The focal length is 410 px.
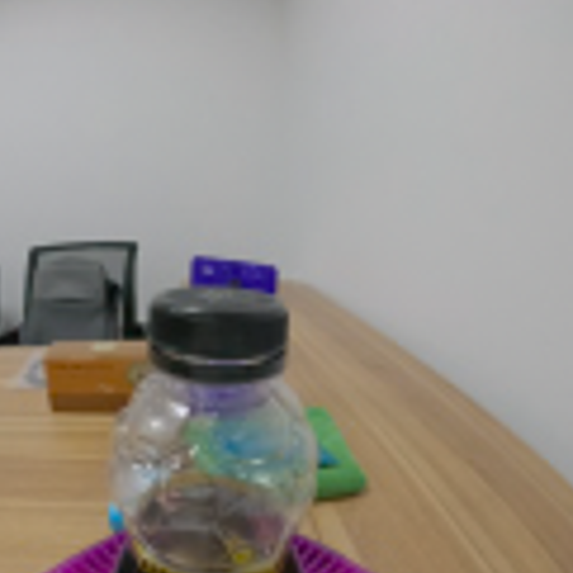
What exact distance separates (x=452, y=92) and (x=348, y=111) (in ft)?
1.72

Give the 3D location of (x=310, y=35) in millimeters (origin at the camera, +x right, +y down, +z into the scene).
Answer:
(152, -1069, 1486)

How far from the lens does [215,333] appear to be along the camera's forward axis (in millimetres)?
94

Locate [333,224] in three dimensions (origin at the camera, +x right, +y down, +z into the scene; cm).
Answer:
(16.0, -20.8, 136.5)

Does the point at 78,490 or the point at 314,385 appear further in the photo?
the point at 314,385

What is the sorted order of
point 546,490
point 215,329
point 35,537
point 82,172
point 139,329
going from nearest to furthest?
point 215,329
point 35,537
point 546,490
point 139,329
point 82,172

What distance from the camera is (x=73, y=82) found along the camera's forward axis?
1.54m

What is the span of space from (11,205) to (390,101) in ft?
5.14

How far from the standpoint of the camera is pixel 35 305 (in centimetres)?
120.9

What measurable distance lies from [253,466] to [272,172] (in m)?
1.86

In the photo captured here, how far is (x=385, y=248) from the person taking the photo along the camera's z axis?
41.13 inches

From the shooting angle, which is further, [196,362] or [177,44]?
[177,44]

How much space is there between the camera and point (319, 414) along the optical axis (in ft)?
1.57

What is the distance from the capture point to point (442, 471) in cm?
43.0

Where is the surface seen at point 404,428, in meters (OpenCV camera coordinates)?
(0.168, 0.184, 0.527)

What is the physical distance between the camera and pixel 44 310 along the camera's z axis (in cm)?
120.9

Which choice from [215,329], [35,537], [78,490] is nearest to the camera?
[215,329]

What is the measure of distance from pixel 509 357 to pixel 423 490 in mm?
347

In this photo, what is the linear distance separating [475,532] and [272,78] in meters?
1.94

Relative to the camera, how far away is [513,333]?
2.028 feet

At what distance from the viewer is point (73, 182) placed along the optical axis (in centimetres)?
160.7

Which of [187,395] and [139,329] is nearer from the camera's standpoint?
[187,395]

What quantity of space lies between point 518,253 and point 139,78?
1.68 m
